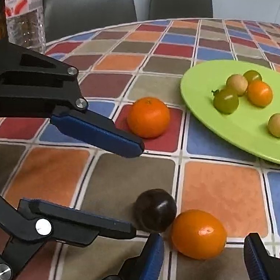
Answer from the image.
Input: Would the orange seen at x=199, y=234 be more than 9 centimeters from the camera in this shot? Reply YES or NO.
Output: YES
Input: How far from the camera would you say point x=27, y=96 is?
Output: About 11.5 centimeters
Input: what is distance of point x=64, y=175 to the camera
Output: About 18.7 centimeters
Input: So which is further, point x=18, y=178 or point x=35, y=135?
Output: Point x=35, y=135
Input: Point x=65, y=86 is how far from the camera?
Output: About 13.6 centimeters
Input: Compared with point x=247, y=46, is point x=46, y=23 closer to the camera? Reply YES or NO.
Output: NO
